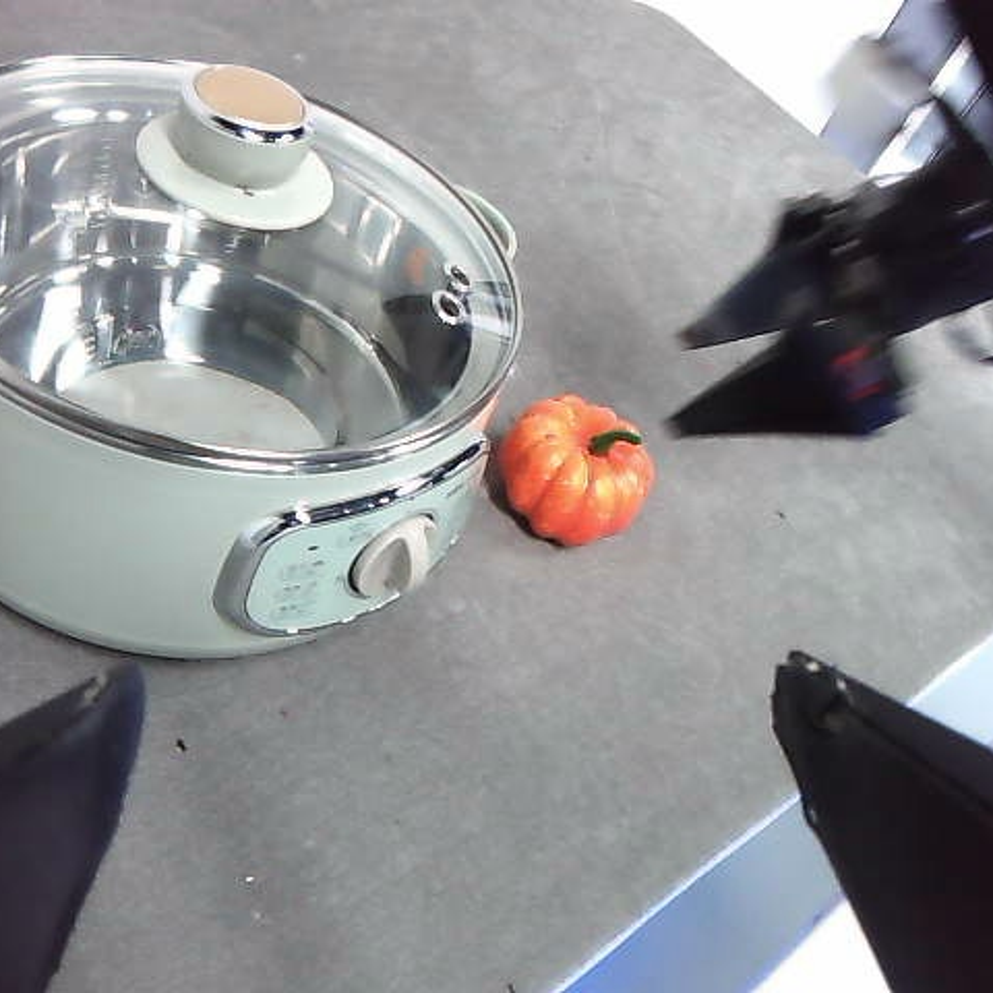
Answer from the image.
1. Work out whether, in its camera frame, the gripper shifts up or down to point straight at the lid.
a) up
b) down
a) up
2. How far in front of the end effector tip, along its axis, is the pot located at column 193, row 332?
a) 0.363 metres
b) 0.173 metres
a) 0.363 metres
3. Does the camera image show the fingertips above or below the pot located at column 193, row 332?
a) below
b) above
a) below
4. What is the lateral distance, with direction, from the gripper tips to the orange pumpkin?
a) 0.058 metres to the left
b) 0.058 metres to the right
b) 0.058 metres to the right
